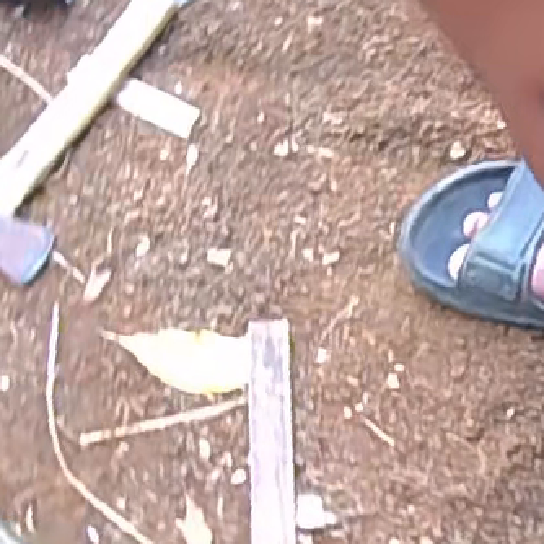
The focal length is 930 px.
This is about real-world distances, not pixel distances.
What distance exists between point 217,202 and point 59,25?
0.246 m

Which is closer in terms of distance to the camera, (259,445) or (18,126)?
(259,445)

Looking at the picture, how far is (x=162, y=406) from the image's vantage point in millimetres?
685

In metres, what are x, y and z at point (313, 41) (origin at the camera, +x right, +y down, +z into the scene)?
(0.035, -0.194, 0.768)

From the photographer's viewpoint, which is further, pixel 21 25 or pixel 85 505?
pixel 21 25

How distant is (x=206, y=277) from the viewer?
0.710 meters

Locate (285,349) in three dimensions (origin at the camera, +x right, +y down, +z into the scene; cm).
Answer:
(0.9, 5.4, 69.1)

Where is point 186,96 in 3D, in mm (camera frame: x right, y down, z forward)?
(-73, -148, 774)

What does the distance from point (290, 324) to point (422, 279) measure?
0.102 m

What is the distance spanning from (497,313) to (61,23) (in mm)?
458

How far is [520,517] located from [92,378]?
30.9 centimetres

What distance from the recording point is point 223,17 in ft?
2.605

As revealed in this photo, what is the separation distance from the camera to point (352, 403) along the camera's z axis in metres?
0.682

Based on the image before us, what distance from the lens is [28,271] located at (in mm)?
724

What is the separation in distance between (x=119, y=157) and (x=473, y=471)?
358 mm

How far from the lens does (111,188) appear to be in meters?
0.747

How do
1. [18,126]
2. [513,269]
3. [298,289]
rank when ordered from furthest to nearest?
[18,126]
[298,289]
[513,269]

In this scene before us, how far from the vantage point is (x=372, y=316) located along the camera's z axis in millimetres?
698

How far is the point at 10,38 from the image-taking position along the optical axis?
2.671 feet

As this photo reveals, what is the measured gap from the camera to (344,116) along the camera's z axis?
738 mm

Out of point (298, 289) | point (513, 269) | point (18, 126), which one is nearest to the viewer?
point (513, 269)

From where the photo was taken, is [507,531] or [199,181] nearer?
[507,531]

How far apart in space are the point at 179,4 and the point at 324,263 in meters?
0.275
